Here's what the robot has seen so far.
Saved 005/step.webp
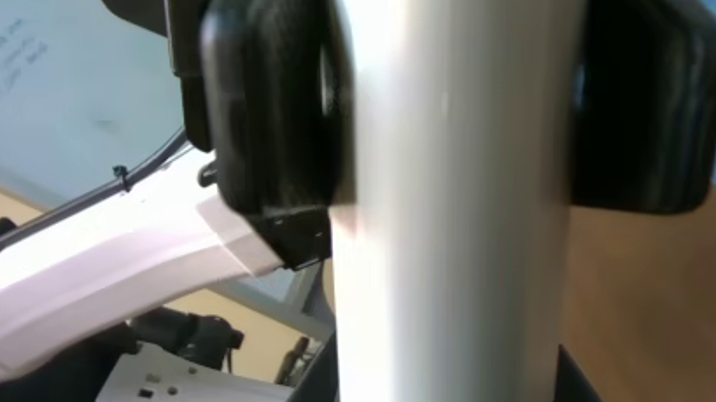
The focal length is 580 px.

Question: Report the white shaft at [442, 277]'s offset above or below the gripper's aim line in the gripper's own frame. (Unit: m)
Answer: up 0.036 meters

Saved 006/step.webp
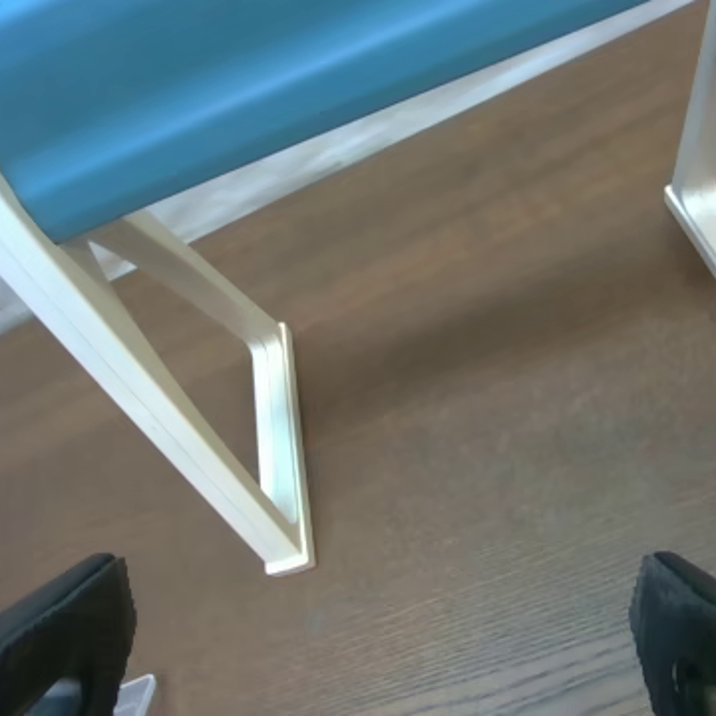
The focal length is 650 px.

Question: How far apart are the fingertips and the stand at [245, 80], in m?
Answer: 0.158 meters

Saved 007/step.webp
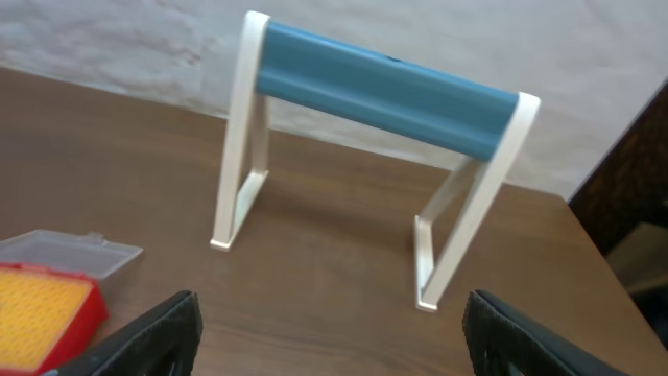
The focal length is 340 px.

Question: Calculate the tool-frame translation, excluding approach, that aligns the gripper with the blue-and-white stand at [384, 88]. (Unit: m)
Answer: right 0.047 meters and up 0.004 meters

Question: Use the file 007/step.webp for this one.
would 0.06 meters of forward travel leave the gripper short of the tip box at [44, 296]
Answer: yes

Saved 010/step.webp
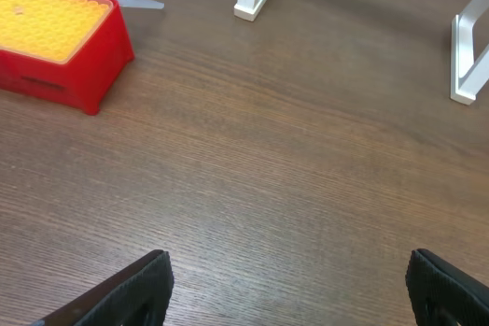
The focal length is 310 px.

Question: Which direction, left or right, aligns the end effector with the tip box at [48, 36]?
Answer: left

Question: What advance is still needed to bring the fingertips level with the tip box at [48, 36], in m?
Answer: 0.178 meters

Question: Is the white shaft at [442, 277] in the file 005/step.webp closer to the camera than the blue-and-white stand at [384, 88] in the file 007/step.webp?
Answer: yes

